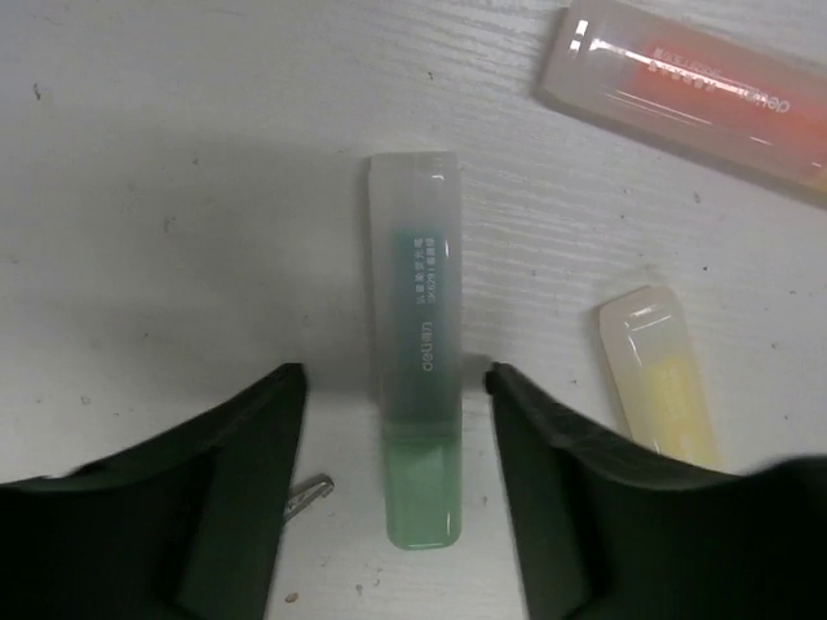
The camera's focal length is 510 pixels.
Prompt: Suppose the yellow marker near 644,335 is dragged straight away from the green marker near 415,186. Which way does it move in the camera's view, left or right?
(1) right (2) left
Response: 1

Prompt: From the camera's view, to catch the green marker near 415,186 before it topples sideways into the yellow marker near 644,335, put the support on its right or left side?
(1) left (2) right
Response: 2

